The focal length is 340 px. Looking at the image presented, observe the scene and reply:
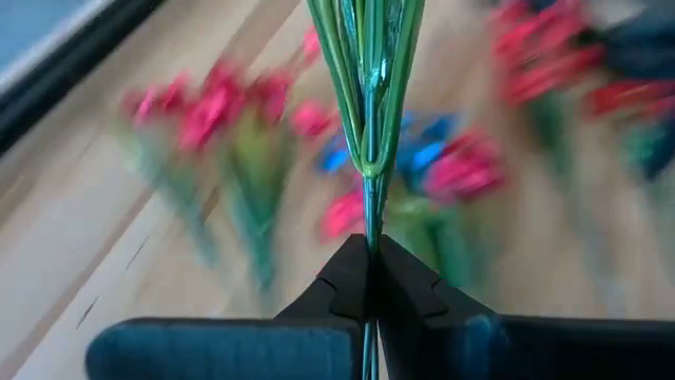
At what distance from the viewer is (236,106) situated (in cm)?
31.0

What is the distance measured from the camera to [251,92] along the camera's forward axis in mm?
324

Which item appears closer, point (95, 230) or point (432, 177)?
point (95, 230)

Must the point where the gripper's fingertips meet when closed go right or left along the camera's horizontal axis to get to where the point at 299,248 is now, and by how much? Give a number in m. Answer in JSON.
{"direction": "left", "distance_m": 0.044}

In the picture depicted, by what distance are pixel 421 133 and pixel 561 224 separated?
20.3cm

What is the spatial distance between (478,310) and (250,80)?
0.319 meters

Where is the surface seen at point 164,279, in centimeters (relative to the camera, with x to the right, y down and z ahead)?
(-12.7, 6.3, 24.6)

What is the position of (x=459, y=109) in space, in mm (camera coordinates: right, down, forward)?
(142, -99, 405)

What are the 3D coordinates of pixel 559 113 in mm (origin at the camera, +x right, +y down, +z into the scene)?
(280, -101, 431)

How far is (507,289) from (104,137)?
383 millimetres

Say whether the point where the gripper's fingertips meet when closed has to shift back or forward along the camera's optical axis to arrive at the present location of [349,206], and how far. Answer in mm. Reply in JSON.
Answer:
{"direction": "forward", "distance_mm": 169}

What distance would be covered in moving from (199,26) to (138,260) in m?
0.232

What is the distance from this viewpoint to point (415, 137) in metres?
0.329

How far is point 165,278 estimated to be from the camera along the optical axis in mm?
246

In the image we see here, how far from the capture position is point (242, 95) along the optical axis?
1.047 ft

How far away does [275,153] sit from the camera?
30.6cm

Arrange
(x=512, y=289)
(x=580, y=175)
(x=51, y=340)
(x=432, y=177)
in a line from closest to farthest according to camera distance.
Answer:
(x=51, y=340) → (x=432, y=177) → (x=512, y=289) → (x=580, y=175)

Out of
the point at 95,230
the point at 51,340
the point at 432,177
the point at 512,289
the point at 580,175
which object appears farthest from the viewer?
the point at 580,175

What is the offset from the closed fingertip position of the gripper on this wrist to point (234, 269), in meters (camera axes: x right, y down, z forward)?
(-0.091, 0.040, 0.153)

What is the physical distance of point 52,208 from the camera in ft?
0.788

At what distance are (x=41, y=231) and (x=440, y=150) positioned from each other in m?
0.317

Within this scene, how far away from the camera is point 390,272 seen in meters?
0.078

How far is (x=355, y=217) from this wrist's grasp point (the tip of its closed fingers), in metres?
0.168

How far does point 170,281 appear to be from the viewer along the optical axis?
24.7 centimetres

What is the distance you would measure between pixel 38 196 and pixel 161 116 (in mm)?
105

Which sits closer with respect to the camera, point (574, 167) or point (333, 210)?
point (333, 210)

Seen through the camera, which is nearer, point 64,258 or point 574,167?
point 64,258
